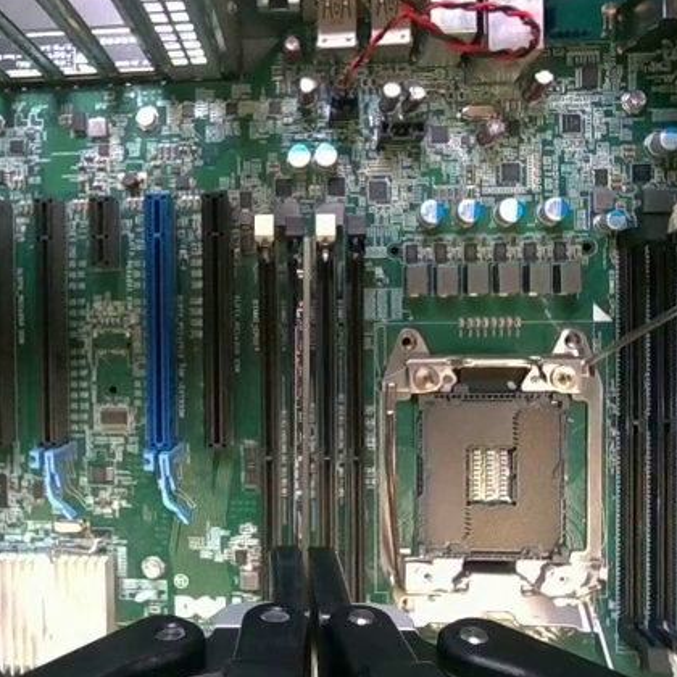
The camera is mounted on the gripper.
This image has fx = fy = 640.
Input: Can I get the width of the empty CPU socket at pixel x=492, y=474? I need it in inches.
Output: 1.9 in
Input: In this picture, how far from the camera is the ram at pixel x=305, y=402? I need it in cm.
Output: 22.1 cm
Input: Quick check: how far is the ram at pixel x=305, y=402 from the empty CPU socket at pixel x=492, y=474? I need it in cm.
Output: 7.1 cm
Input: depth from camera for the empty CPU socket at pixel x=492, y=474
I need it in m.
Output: 0.223 m
